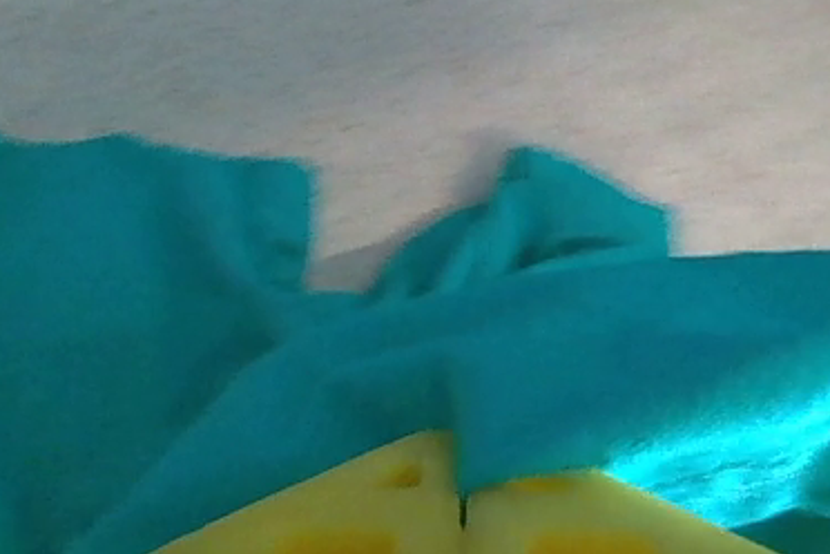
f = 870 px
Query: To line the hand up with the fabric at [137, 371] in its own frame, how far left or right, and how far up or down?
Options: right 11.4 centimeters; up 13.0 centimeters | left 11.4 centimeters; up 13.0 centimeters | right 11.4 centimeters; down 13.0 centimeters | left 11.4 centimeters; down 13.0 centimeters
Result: left 11.4 centimeters; down 13.0 centimeters
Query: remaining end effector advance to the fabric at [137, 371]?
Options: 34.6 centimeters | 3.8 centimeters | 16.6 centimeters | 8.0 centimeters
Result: 16.6 centimeters
